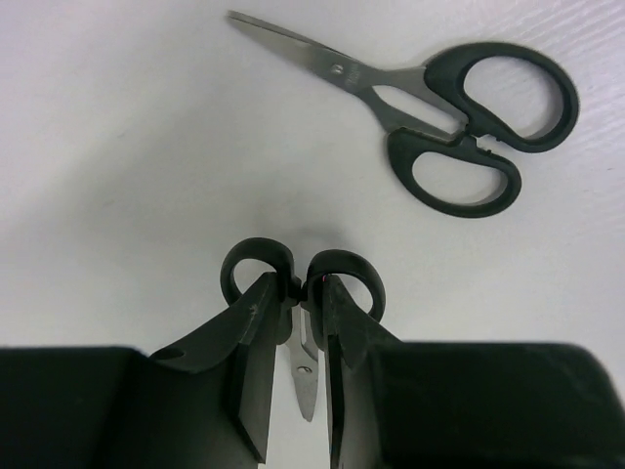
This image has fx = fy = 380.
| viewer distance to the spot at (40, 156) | 16 centimetres. |
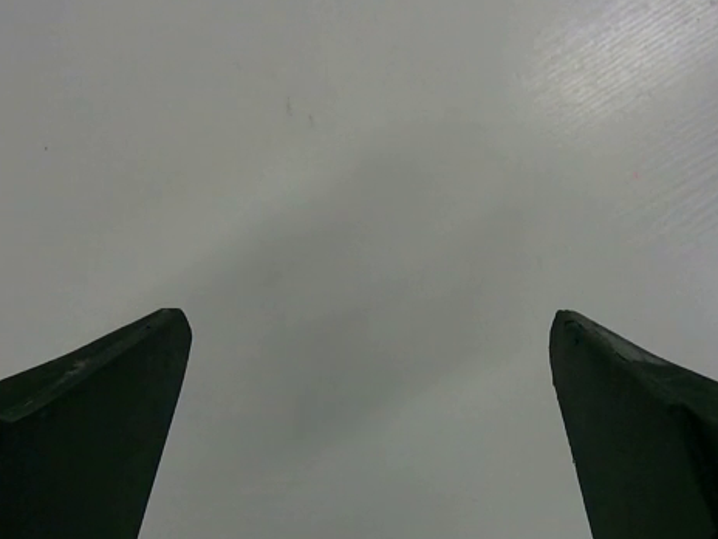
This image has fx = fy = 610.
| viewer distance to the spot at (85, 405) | 10 centimetres. |
